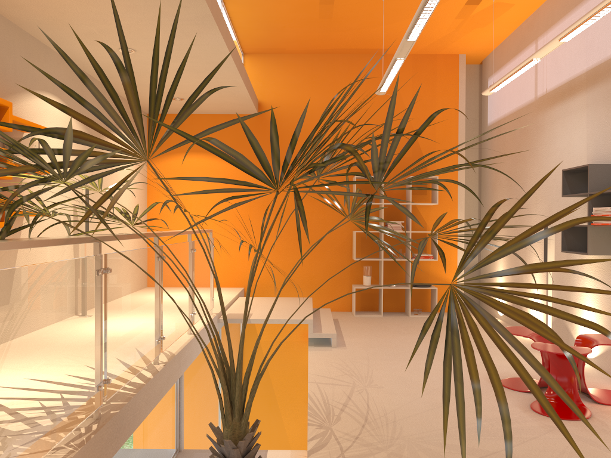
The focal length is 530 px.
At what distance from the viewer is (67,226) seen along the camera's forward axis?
9.01ft

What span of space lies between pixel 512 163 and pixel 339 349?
3464 mm

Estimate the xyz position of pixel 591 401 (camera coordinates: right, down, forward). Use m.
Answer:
(2.14, 1.29, 3.96)

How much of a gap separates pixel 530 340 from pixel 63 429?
524 cm

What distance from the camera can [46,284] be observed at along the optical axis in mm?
2020

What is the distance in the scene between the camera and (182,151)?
26.0ft

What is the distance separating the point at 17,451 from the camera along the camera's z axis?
1.83 m

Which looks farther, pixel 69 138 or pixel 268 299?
pixel 268 299

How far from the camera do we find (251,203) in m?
7.92

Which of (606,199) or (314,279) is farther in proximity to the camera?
(314,279)

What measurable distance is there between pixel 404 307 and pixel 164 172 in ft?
13.5

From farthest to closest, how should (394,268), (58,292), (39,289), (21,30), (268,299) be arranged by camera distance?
(394,268) > (268,299) > (21,30) > (58,292) > (39,289)

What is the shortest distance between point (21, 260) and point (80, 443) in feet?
8.75

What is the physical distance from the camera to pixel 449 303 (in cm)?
183

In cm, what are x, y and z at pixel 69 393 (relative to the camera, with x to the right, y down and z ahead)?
(-99, 69, 222)

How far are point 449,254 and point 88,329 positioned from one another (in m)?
6.33

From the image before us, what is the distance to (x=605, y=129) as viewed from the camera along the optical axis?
187 inches

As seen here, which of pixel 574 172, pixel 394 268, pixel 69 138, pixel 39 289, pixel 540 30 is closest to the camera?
pixel 69 138

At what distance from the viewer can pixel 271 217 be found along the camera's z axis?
792 cm

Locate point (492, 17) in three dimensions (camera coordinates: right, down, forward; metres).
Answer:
(2.29, -2.59, 6.47)

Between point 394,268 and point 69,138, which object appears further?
point 394,268

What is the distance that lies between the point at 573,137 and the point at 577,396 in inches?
106

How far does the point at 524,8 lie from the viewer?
6197 millimetres
